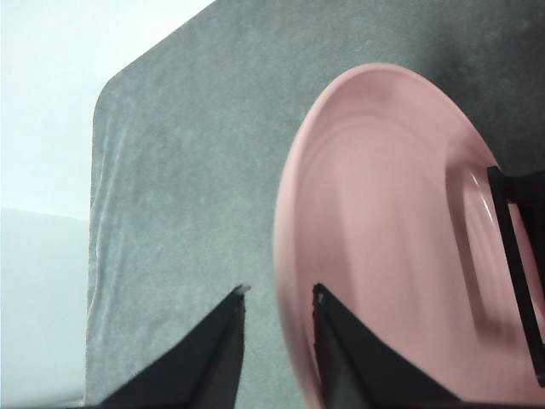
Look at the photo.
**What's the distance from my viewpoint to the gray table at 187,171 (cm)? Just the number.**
47.7

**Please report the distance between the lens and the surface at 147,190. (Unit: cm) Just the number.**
52.1

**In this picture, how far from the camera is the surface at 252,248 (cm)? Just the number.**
39.1

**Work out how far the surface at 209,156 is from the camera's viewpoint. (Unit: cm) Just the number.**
45.7

